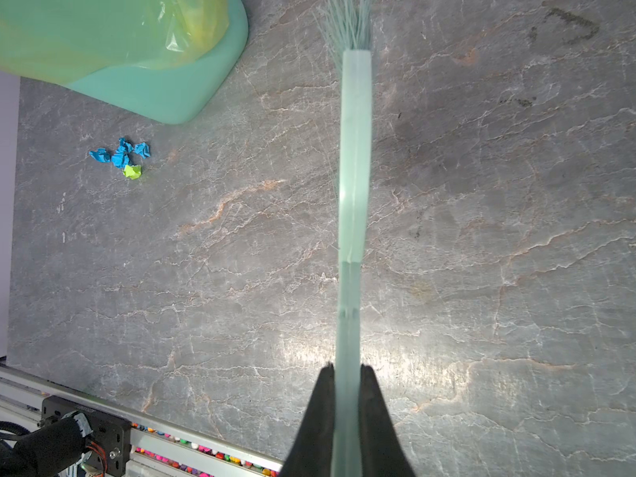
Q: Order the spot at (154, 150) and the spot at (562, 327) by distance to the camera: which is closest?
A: the spot at (562, 327)
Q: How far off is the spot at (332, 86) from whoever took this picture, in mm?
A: around 293 mm
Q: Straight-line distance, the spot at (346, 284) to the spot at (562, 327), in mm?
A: around 226 mm
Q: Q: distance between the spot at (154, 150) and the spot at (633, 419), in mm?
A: around 586 mm
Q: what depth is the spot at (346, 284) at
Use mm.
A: around 98 mm
